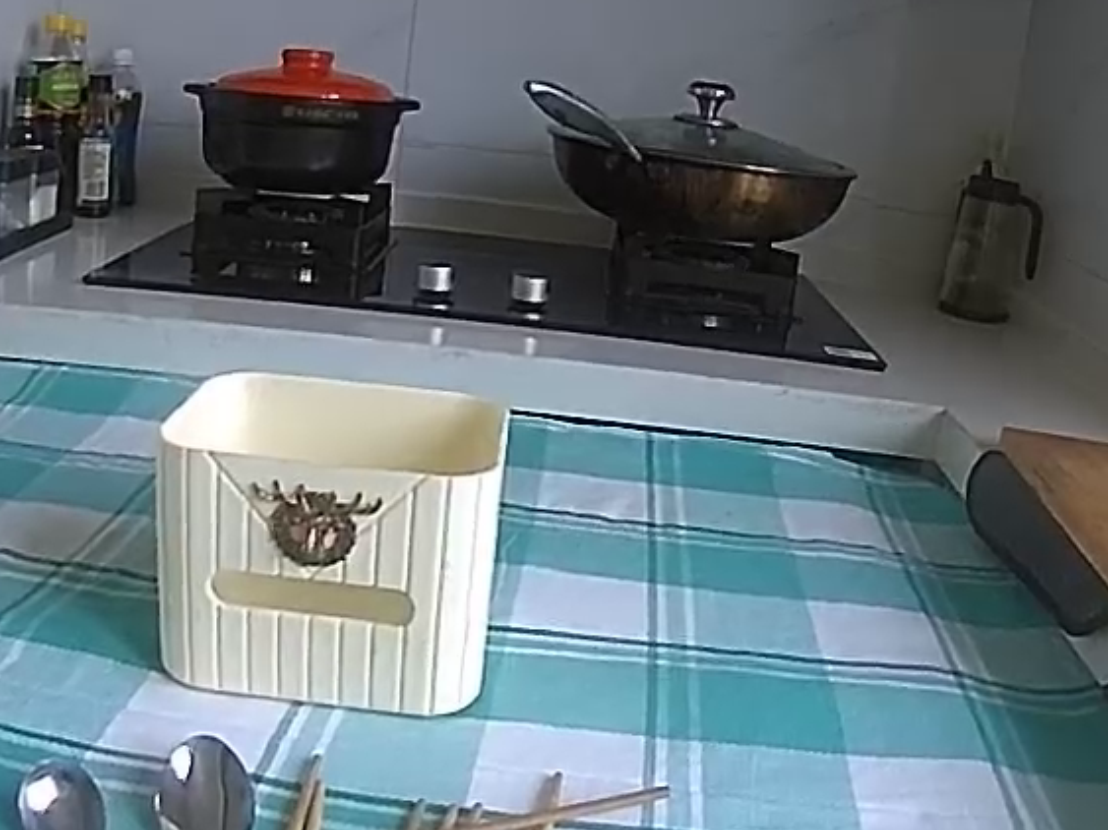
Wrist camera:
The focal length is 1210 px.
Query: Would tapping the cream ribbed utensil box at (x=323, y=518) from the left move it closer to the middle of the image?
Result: yes
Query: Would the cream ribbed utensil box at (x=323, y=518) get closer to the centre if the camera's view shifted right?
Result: no
